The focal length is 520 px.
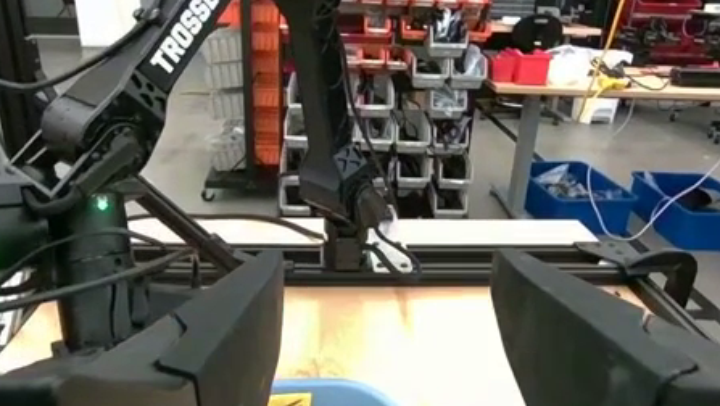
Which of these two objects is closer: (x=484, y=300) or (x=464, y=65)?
(x=484, y=300)

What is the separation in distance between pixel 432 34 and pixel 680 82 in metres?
1.17

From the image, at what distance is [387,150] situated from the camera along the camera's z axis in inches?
88.73

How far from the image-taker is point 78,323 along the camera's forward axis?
347mm

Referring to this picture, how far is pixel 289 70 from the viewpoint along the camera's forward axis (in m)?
2.35

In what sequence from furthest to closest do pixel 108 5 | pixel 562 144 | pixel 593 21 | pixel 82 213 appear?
pixel 108 5
pixel 593 21
pixel 562 144
pixel 82 213

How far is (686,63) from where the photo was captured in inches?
109.00

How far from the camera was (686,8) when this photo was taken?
4351 millimetres

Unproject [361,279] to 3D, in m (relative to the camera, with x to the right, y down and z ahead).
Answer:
(0.001, 0.095, 0.656)

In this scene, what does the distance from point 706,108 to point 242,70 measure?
430.8 centimetres

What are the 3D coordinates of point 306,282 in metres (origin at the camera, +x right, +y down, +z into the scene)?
(-0.067, 0.099, 0.651)

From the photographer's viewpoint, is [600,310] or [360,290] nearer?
[600,310]

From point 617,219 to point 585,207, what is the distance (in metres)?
0.21

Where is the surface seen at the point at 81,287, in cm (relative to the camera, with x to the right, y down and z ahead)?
(-18.9, 5.7, 34.4)

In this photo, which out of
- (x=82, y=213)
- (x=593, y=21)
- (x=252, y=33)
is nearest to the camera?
(x=82, y=213)

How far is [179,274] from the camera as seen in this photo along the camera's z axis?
0.64m

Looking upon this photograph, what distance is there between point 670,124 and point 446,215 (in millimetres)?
2912

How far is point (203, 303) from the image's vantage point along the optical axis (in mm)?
77

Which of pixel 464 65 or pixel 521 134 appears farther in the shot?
pixel 521 134

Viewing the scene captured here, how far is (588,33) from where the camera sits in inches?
150.95

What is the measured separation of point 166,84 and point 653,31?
296.7cm

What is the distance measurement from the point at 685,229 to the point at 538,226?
81.82 inches

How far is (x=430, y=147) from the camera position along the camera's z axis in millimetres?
2263
